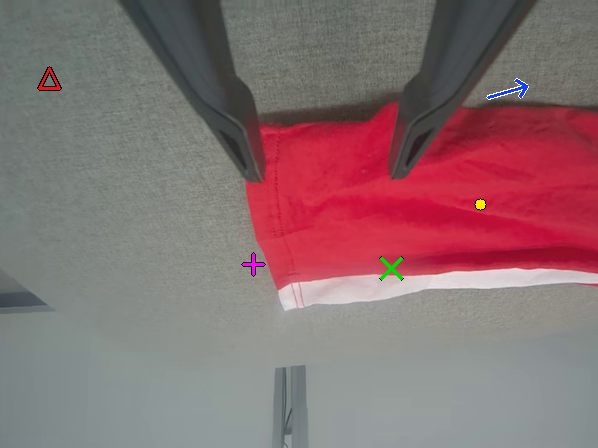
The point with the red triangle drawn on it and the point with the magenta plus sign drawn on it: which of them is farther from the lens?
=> The point with the magenta plus sign drawn on it, it's more distant.
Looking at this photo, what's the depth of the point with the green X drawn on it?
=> The point with the green X drawn on it sits about 21.0 centimetres away.
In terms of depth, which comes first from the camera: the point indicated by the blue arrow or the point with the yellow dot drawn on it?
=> Looks like the point indicated by the blue arrow.
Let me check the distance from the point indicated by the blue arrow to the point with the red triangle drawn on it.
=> Best guess: 22.5 centimetres.
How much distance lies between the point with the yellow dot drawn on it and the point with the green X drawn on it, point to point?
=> Straight line: 7.2 centimetres.
